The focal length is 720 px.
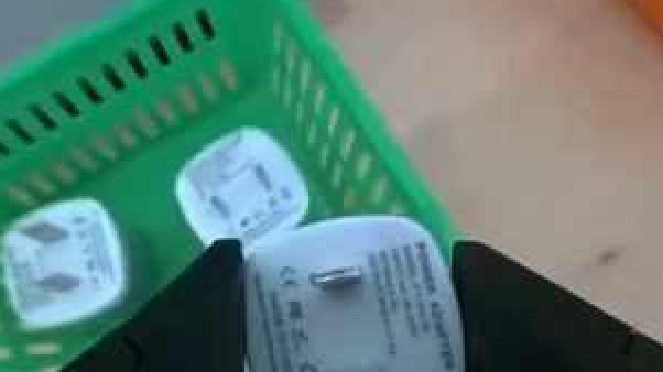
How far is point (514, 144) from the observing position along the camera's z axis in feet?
0.69

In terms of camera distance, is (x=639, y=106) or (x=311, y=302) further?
(x=639, y=106)

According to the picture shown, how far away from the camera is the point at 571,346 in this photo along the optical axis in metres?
0.07

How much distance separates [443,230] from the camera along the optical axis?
0.497 feet

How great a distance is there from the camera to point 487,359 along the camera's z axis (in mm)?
92

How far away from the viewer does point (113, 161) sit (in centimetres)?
20.6

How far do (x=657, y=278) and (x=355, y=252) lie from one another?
0.14 metres

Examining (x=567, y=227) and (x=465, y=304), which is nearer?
(x=465, y=304)

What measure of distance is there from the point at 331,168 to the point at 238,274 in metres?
0.10

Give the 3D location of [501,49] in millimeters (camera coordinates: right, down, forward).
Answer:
(51, -42, 219)

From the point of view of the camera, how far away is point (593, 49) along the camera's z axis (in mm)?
218

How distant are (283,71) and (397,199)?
0.176ft

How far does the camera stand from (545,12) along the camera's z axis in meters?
0.22

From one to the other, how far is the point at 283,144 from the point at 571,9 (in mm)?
98

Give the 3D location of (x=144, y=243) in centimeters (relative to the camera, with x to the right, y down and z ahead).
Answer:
(-5.5, 1.6, 20.5)

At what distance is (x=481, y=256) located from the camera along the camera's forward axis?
3.97 inches
